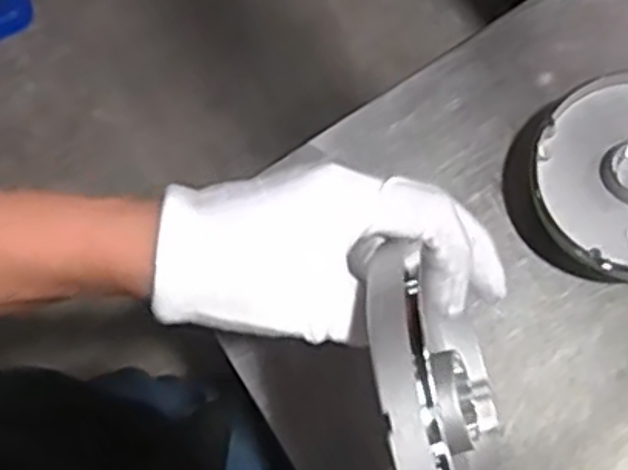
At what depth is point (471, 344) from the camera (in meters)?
0.42

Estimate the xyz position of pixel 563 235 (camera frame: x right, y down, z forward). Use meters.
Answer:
(0.168, 0.000, 0.588)

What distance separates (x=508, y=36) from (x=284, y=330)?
0.41m

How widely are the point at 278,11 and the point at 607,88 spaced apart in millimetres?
1089

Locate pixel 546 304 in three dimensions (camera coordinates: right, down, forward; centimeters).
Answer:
(16.5, 4.9, 61.9)

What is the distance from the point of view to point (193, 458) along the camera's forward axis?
1.372 feet

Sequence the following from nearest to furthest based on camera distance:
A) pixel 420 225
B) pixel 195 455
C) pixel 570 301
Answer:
1. pixel 420 225
2. pixel 195 455
3. pixel 570 301

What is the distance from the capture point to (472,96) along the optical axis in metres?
0.67

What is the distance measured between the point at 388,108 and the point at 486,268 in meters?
0.32

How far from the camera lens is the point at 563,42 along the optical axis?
669 mm

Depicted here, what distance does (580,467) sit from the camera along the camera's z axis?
0.58 m

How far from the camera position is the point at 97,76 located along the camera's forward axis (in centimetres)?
164.7

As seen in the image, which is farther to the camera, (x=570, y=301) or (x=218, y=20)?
(x=218, y=20)

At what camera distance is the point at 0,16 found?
164.9 cm

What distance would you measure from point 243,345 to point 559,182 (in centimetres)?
25.0

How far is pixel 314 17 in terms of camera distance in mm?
1608

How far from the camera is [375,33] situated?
62.83 inches

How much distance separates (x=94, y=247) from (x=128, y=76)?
4.414 feet

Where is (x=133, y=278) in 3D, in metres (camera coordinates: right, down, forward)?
(-0.067, 0.016, 0.348)

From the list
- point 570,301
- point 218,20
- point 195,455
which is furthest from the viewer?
point 218,20

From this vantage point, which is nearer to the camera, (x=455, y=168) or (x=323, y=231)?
(x=323, y=231)

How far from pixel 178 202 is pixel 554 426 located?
14.01 inches
